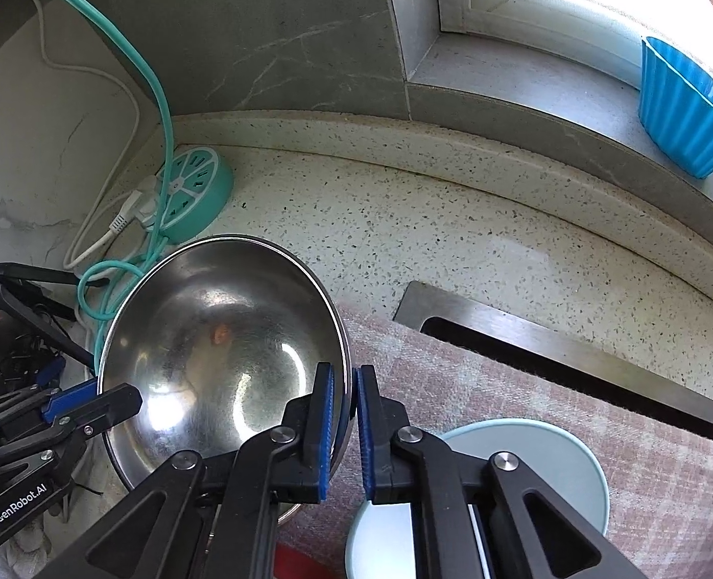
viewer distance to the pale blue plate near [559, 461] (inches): 3.7
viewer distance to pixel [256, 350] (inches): 6.1
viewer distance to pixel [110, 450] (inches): 4.4
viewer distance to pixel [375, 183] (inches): 10.5
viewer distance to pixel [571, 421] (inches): 5.5
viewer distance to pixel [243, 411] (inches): 6.0
